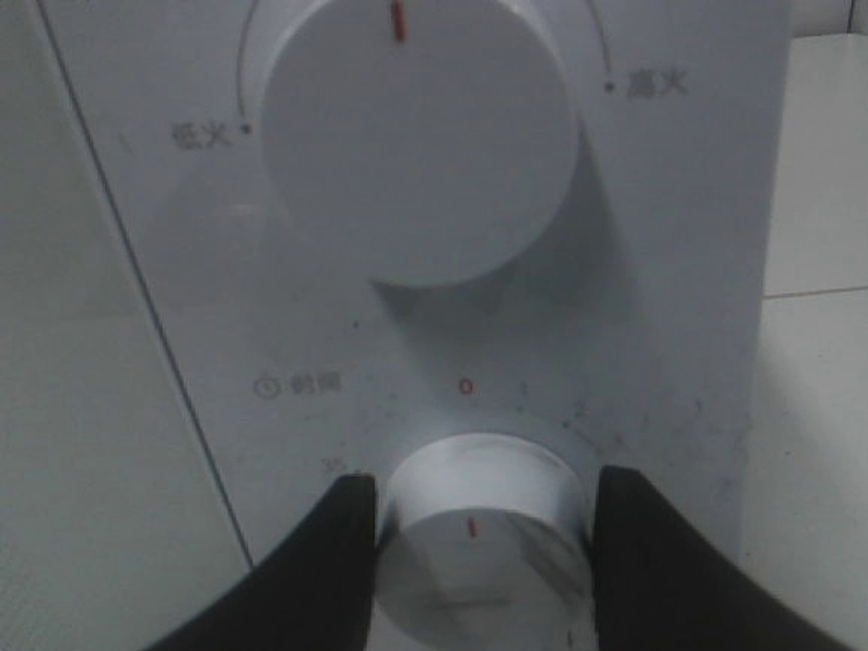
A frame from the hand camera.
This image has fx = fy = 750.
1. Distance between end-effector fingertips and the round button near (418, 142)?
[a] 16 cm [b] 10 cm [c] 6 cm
c
